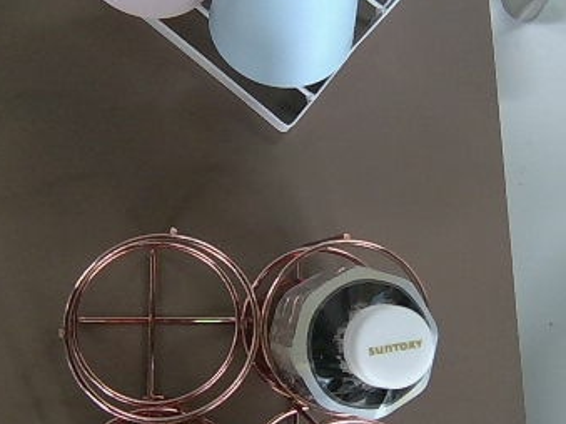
**Question:** Which is farther from the spot the photo was taken from, the basket seen at x=154, y=311 or the point at x=513, y=100? Tell me briefly.
**Answer:** The point at x=513, y=100.

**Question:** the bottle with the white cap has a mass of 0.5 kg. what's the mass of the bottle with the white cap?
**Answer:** the bottle's mass is 0.5 kg.

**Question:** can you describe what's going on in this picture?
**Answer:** it's a view looking down at a brown surface with a copper-colored wire rack near the bottom, where one ring is empty and another holds a clear bottle with a white cap. at the top, a light blue item and part of a pale pink one sit in a white wire rack. a pale strip runs down the right side.

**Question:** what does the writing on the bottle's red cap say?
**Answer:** the cap is white, and it says suntory

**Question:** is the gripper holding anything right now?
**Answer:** nothing that can be seen

